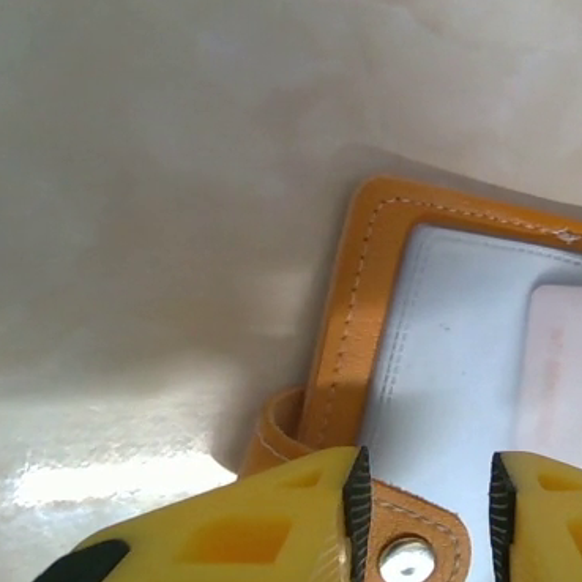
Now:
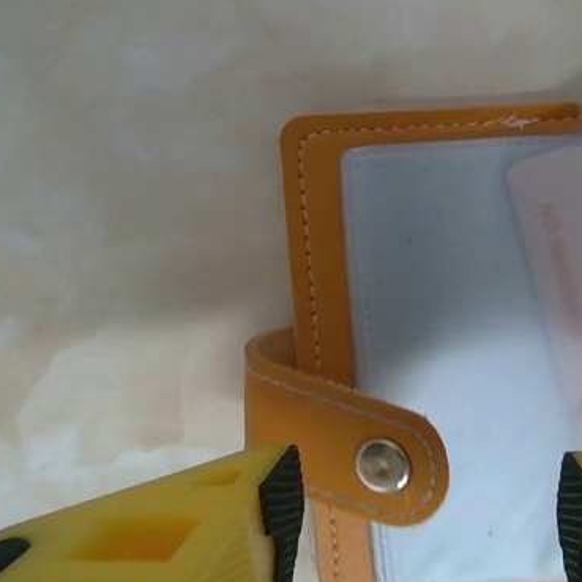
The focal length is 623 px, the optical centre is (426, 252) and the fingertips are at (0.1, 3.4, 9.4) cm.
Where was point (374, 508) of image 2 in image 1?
out of view
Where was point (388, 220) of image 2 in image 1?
[429, 301]
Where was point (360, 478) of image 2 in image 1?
[381, 574]
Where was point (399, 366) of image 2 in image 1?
[398, 447]
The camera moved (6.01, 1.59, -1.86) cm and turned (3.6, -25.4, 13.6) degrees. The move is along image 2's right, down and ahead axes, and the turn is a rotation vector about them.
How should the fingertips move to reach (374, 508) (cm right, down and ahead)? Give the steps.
Match in image 1: out of view, so can't triangulate
Depth ≈ 10.7 cm
Right of the camera = (x - centre x) * depth / focal length = (374 - 426) * 10.7 / 623 = -0.9 cm
Down from the camera = (y - centre y) * depth / focal length = (508 - 252) * 10.7 / 623 = 4.4 cm
From the fingertips = (right, down, depth) - fingertips = (-0.9, 4.4, 10.7) - (0.1, 3.4, 9.4) = (-1.0, 1.0, 1.3) cm
Between the fingers? maybe
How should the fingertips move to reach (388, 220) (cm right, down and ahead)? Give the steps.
Match in image 1: (429, 301)
Lens distortion: small
Without the rotation = (429, 301) rotated by (-3.6, 25.4, -13.6) degrees = (743, 311)
Disparity in x = 743 - 388 = 355 px
Pixels from centre = 743 - 426 = 317 px
Depth = (focal length * move right - pixels from centre * move ahead) / disparity = (623 * 6.01 - 317 * (-1.86)) / 355 = (3744.23 - (-589.62)) / 355 = 4333.85 / 355 = 12.2 cm
Right of the camera = (x - centre x) * depth / focal length = (388 - 426) * 12.2 / 623 = -0.7 cm
Down from the camera = (y - centre y) * depth / focal length = (220 - 252) * 12.2 / 623 = -0.6 cm
From the fingertips = (right, down, depth) - fingertips = (-0.7, -0.6, 12.2) - (0.1, 3.4, 9.4) = (-0.8, -4.0, 2.8) cm
Between the fingers? no
